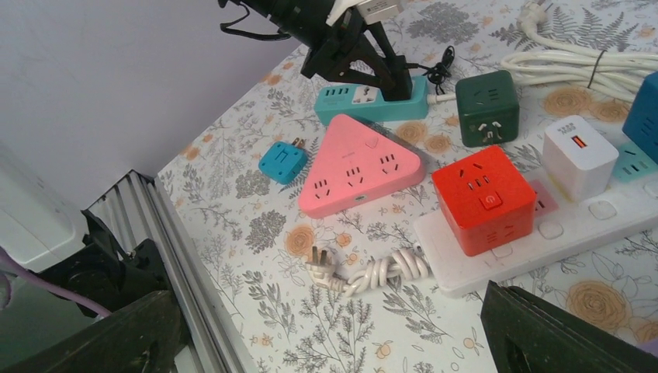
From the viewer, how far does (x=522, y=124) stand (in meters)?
0.372

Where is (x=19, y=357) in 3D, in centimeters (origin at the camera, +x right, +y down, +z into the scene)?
(-46.6, 25.1, 49.7)

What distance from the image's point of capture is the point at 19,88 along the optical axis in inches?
19.48

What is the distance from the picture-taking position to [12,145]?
1.723 feet

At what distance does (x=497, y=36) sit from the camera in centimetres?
46.0

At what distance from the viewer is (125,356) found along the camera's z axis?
0.240ft

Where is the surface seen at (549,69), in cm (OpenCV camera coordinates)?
(24.0, -13.1, 36.1)

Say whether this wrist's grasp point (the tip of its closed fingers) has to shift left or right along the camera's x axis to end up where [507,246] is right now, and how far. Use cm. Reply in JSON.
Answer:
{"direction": "right", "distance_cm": 14.9}

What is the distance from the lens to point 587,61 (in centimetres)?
34.3

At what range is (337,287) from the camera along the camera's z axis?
342 millimetres

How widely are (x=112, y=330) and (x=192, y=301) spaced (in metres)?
0.402

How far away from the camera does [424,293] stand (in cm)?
31.9

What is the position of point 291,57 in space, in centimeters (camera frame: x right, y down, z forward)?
(-7.6, -25.6, 64.7)

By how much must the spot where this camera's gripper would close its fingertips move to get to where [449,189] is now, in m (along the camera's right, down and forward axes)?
(0.094, -0.034, 0.173)

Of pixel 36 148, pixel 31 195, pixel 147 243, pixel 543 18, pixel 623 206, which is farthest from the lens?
pixel 36 148

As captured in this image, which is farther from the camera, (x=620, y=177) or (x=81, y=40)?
(x=81, y=40)

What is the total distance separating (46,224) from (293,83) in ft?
1.359

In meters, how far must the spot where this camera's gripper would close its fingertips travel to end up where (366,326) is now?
0.252

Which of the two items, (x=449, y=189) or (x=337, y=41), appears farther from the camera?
(x=337, y=41)

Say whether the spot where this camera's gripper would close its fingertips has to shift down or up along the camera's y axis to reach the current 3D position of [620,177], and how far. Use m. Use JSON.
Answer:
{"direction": "up", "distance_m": 0.044}

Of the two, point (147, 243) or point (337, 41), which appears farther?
point (147, 243)

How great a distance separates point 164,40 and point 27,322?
513 mm

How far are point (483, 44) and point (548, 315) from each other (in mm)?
481

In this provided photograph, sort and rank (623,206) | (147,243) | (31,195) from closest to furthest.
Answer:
1. (623,206)
2. (31,195)
3. (147,243)

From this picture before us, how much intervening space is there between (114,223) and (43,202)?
0.294 metres

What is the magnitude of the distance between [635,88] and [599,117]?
0.039 m

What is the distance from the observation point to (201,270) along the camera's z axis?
0.453 meters
